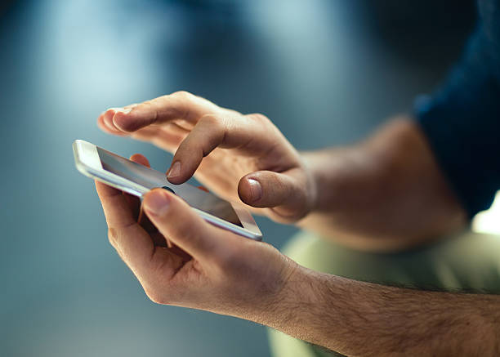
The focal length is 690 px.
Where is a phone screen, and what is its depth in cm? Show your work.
Pixel: (161, 181)
Endpoints: (97, 152), (241, 224)
Size in the image = √((241 − 97)² + (224 − 152)²) = 161 px
True size ≈ 10.4 cm
Distance from the camera = focal length × true size / size in the image = 690 × 10.4 / 161 = 44.6 cm
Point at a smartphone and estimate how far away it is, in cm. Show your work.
Pixel: (156, 179)
Endpoints: (73, 151), (261, 233)
Size in the image = √((261 − 73)² + (233 − 151)²) = 205 px
True size ≈ 12.5 cm
Distance from the camera = focal length × true size / size in the image = 690 × 12.5 / 205 = 42.1 cm
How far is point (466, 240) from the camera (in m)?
0.60
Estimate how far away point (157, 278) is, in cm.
39.9
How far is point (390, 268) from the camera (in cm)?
57.8
